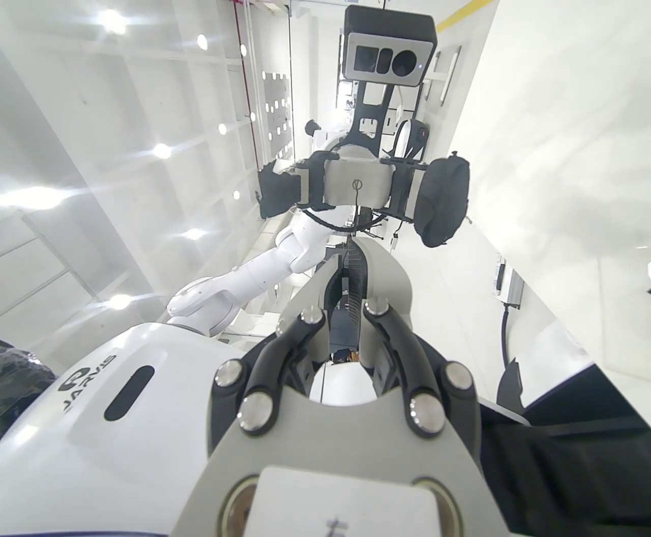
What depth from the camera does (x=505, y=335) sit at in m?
1.20

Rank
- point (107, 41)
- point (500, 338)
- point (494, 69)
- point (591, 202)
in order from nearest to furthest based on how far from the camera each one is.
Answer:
1. point (591, 202)
2. point (494, 69)
3. point (500, 338)
4. point (107, 41)

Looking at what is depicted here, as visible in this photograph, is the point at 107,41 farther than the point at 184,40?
No

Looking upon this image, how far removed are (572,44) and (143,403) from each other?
71.8cm

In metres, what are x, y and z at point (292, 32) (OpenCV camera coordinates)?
(-1.308, -5.418, 5.624)

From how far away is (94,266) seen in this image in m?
3.59

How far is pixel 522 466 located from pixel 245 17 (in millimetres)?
8589

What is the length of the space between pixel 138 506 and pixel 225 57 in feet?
24.59

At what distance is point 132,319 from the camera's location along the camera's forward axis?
412.0 cm

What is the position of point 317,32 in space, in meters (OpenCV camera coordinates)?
(-0.663, -5.299, 5.500)

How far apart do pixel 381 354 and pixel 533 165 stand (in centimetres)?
37.4

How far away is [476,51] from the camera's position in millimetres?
1807

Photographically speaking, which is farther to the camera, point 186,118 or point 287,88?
point 287,88

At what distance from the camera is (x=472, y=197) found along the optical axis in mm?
450

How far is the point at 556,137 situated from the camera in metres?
0.29

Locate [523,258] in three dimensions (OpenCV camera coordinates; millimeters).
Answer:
(248, 10, 313)

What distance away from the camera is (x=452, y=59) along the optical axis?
2222 mm

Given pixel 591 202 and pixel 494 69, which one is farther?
pixel 494 69

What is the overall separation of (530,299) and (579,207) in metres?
1.08

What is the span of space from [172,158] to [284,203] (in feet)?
18.53

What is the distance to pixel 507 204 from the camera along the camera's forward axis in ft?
1.17

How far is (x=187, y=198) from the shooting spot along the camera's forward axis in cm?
477.6

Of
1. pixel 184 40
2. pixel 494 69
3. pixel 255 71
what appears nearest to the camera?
pixel 494 69
